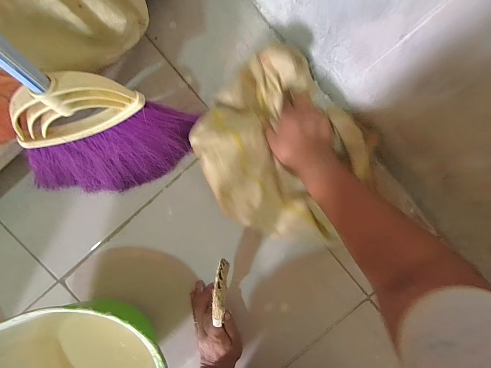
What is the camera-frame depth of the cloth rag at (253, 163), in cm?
42.2
